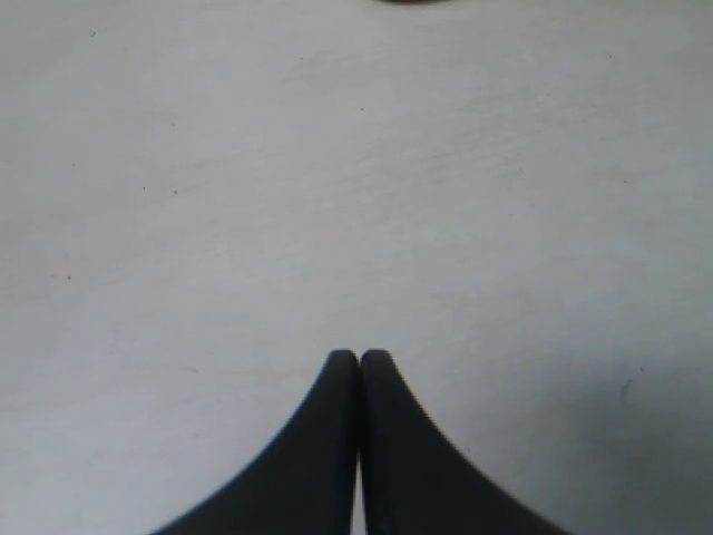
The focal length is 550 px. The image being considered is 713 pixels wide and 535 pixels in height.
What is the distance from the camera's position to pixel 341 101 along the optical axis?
0.288 metres

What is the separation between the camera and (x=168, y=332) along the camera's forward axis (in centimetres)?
23.5

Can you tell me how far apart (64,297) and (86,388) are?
0.045 metres

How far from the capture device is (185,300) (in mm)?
241

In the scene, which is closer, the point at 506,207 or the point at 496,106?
the point at 506,207

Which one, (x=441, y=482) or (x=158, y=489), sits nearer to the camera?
(x=441, y=482)

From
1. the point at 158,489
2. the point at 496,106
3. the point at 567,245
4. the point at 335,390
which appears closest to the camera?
the point at 335,390

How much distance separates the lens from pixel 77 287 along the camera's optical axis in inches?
9.75

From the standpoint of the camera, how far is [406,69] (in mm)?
295

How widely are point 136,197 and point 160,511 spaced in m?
0.141

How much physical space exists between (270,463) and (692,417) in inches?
7.64

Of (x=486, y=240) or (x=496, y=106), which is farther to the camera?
(x=496, y=106)

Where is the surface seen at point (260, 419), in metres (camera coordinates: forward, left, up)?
(0.216, 0.037, -0.069)

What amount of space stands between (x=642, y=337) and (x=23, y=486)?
0.811 feet

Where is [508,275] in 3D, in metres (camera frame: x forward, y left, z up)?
(0.237, -0.066, -0.014)

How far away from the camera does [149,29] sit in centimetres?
32.2

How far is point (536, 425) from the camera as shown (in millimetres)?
209

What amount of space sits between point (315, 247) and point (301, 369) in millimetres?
56

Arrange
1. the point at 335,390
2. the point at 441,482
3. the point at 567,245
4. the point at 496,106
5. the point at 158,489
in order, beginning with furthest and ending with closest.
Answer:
the point at 496,106
the point at 567,245
the point at 158,489
the point at 335,390
the point at 441,482

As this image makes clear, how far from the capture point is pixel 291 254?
0.248 metres

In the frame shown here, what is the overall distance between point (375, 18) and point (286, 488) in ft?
0.966

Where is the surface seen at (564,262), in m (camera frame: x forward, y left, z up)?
(0.238, -0.090, -0.008)

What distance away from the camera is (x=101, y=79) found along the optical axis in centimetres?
30.5
